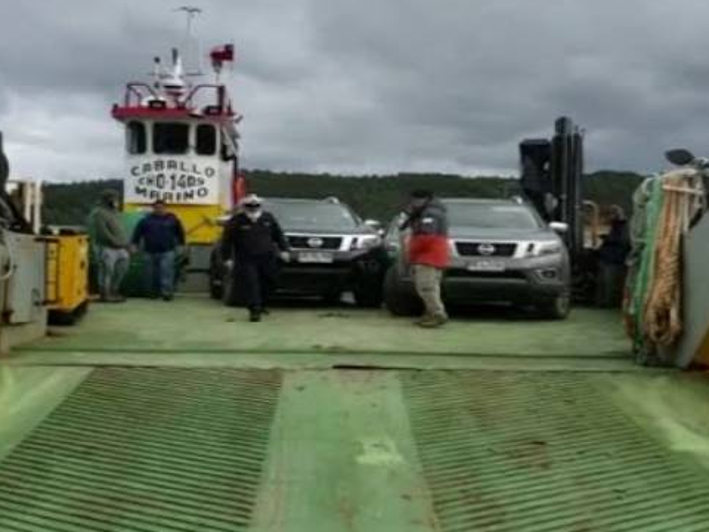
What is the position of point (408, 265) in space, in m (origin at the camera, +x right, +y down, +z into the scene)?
(0.58, -0.01, 11.54)

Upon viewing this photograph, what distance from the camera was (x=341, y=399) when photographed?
22.4 ft

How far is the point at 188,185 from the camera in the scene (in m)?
20.0

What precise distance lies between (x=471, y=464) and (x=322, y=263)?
760cm

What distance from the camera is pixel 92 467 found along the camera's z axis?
5715 mm

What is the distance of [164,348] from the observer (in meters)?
8.69

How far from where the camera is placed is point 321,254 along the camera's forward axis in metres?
13.3

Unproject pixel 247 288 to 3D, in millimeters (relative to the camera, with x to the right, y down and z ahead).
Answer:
(-1113, 237, 11174)

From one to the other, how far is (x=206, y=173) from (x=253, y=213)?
8821mm

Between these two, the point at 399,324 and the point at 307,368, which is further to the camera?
the point at 399,324

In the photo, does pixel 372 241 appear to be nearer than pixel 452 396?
No

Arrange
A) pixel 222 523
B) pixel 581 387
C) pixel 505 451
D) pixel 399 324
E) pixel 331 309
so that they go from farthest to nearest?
pixel 331 309 → pixel 399 324 → pixel 581 387 → pixel 505 451 → pixel 222 523

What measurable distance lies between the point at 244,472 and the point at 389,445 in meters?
0.86

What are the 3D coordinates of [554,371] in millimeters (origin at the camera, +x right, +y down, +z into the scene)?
(1431, 755, 7631)

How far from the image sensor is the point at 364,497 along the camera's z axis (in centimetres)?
536

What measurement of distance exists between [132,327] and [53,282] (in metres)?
1.08

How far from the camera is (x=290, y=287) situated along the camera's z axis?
1328 centimetres

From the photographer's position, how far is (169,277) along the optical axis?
14.7 metres

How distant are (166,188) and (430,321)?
10.3 metres

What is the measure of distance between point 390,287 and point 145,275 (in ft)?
15.3

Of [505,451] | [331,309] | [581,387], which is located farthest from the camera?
[331,309]

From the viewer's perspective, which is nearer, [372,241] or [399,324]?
[399,324]

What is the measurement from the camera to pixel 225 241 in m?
13.8
